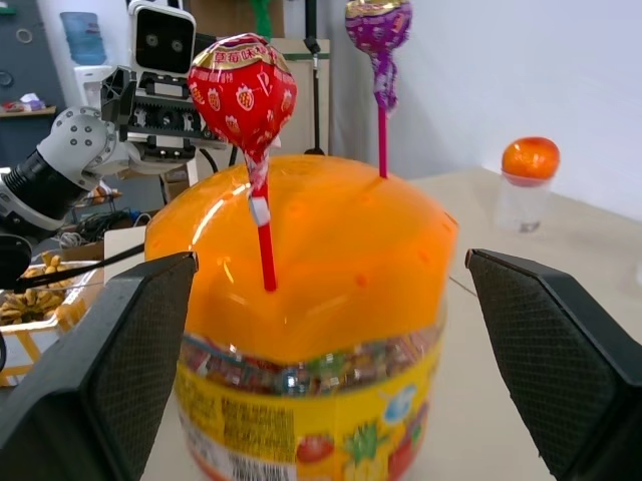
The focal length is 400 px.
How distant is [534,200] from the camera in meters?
0.56

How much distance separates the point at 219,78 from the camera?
91 mm

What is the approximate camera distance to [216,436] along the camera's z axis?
155 millimetres

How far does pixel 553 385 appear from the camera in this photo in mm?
68

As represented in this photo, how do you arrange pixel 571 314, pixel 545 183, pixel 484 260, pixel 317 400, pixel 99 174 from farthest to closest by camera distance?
pixel 545 183 → pixel 99 174 → pixel 317 400 → pixel 484 260 → pixel 571 314

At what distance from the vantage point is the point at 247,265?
0.405 ft

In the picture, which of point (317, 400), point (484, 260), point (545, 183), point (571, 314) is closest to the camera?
point (571, 314)

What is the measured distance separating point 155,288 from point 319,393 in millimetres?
80

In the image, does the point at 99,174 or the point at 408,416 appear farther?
the point at 99,174

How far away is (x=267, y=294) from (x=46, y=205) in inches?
11.98

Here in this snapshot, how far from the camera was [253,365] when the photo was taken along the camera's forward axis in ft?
0.43

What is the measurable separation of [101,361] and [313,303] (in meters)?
0.07

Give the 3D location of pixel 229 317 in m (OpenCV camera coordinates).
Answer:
(-0.027, 0.024, 0.125)

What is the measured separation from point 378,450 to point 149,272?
5.10 inches

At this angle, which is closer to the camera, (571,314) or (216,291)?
(571,314)

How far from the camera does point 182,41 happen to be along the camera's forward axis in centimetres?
26.6

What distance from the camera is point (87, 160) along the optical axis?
322mm

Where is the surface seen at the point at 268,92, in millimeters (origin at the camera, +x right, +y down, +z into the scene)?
(-11, -35, 92)

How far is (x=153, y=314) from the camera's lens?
0.244 feet

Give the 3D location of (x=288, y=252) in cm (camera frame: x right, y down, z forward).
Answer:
(-0.9, 0.4, 12.7)

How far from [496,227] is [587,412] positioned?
0.60 metres

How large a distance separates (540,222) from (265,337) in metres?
0.59

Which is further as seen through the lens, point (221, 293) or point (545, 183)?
point (545, 183)
